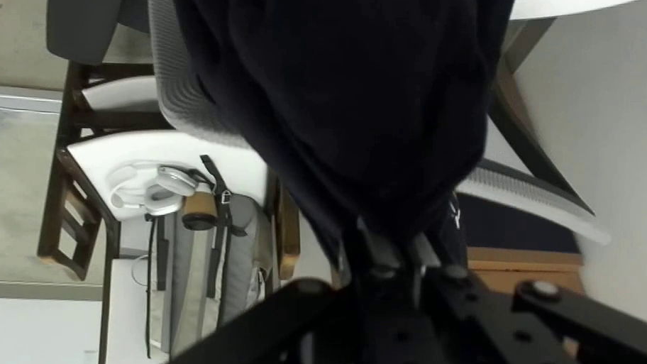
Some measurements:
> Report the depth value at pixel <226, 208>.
124.2 centimeters
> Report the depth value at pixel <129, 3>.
73.0 centimeters
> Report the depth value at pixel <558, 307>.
11.9 centimeters
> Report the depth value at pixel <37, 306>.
264.9 centimeters
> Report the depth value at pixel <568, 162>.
135.1 centimeters
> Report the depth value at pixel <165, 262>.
123.7 centimeters
